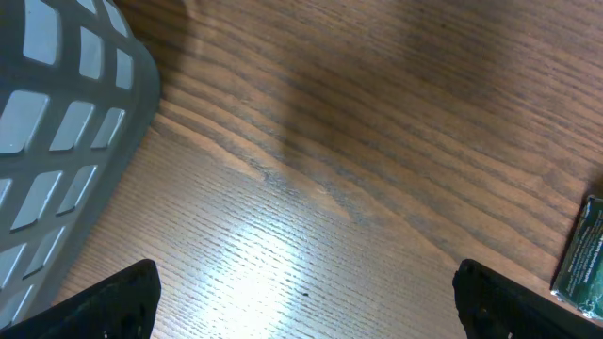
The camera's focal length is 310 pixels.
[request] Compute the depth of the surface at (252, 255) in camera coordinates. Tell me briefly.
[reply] The surface at (252, 255) sits about 7.9 inches away.
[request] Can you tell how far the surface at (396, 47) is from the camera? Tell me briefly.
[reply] It's roughly 7.3 inches from the lens.
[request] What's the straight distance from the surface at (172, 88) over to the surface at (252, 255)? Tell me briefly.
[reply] About 4.8 inches.
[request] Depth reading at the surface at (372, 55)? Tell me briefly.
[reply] Roughly 7.4 inches from the viewpoint.
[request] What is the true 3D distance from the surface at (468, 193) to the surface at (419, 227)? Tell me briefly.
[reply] I'd say 1.4 inches.
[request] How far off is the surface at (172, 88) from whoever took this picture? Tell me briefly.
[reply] It's 7.9 inches away.
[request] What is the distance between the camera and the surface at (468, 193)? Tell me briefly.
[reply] It's about 7.3 inches away.
